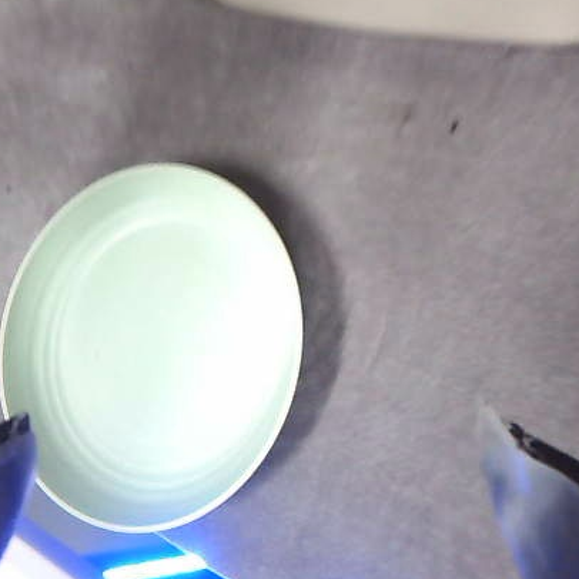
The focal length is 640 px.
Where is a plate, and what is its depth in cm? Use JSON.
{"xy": [153, 344], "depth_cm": 36.5}
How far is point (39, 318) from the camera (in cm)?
39.4
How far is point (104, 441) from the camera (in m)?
0.37
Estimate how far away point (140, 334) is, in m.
0.37
